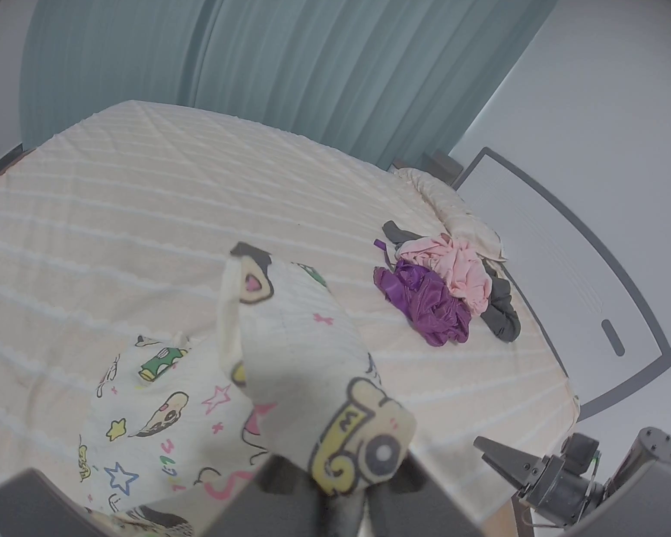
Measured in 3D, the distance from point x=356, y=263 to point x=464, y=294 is 0.256 meters.
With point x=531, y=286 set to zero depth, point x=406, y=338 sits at -0.432 meters.
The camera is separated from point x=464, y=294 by 0.459 meters.
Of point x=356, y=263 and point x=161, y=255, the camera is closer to point x=161, y=255.
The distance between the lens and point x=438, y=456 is 0.247 meters.
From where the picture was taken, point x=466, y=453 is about 0.263 meters away.
